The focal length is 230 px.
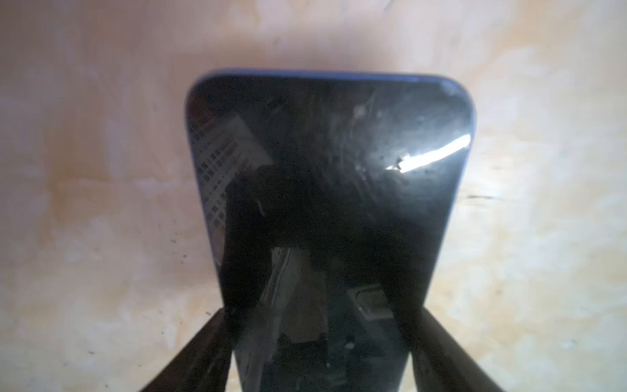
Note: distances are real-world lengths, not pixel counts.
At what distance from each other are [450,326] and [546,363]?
5.9 cm

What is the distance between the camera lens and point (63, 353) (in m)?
0.143

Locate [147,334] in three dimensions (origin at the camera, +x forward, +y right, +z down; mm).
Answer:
(134, -92, 72)

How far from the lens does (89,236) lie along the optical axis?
116mm

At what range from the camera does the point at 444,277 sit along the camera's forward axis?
0.360 feet

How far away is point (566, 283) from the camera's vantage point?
106 millimetres

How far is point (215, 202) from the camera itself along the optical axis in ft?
0.221

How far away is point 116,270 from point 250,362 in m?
0.083

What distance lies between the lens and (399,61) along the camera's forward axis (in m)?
0.083

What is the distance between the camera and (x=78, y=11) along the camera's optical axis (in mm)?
86

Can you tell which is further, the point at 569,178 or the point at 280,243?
the point at 569,178

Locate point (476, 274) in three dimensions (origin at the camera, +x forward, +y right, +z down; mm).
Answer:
(108, 78, 35)

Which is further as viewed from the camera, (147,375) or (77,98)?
(147,375)

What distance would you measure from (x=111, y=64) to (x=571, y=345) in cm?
24.5

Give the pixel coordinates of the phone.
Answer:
(329,166)

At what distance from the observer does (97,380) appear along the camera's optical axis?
149 millimetres

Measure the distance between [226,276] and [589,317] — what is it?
0.173 metres

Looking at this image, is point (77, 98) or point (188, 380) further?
point (77, 98)
